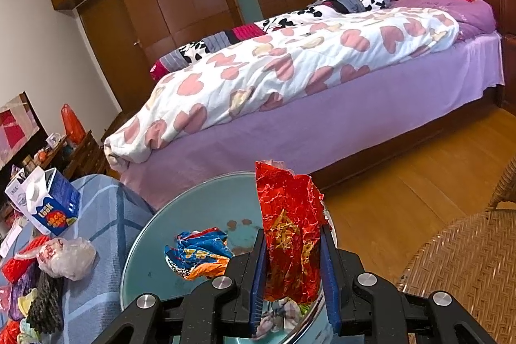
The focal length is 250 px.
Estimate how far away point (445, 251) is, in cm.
31.4
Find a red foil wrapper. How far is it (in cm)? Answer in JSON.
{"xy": [290, 199], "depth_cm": 11.2}
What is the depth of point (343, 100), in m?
0.817
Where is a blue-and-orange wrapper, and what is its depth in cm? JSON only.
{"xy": [199, 254], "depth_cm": 15.0}
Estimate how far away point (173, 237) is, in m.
0.284
